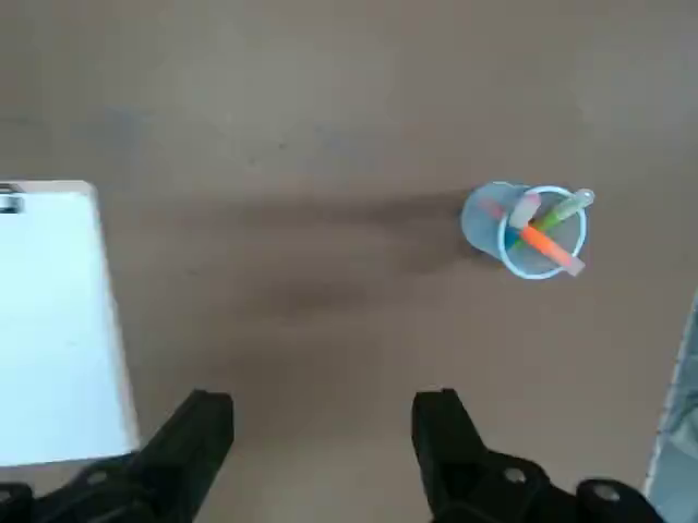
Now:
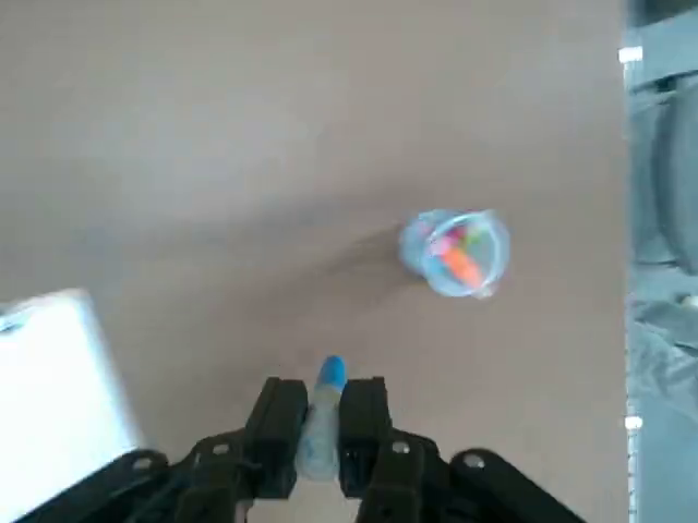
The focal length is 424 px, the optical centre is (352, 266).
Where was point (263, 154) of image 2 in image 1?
[336, 69]
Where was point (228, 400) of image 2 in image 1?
[237, 346]
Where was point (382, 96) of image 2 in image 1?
[485, 31]
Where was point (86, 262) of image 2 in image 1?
[109, 152]
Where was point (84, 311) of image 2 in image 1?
[96, 209]
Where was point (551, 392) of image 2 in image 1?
[585, 411]
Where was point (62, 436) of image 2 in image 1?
[45, 348]
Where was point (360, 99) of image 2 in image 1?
[460, 29]
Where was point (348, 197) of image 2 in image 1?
[420, 143]
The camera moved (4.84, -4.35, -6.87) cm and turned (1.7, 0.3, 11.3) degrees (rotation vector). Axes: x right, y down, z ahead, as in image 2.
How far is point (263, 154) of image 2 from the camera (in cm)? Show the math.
In image 1: (336, 69)
Lens distortion: small
Corrected for the turn = (336, 69) rotated by (-1.7, -0.3, -11.3) degrees = (297, 91)
Shift in y = 91 - 154 = -63 px
Pixels from centre = 91 - 266 = -175 px
Depth = (focal length * move down - pixels from centre * move ahead) / shift = (424 * (-4.35) - (-175) * (-6.87)) / (-63) = (-1844.4 - 1202.25) / (-63) = -3046.65 / (-63) = 48.4 cm
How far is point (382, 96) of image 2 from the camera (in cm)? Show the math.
In image 1: (485, 31)
Lens distortion: small
Corrected for the turn = (485, 31) rotated by (-1.7, -0.3, -11.3) degrees = (434, 27)
Shift in y = 27 - 96 = -69 px
Pixels from centre = 27 - 266 = -239 px
Depth = (focal length * move down - pixels from centre * move ahead) / shift = (424 * (-4.35) - (-239) * (-6.87)) / (-69) = (-1844.4 - 1641.93) / (-69) = -3486.33 / (-69) = 50.5 cm
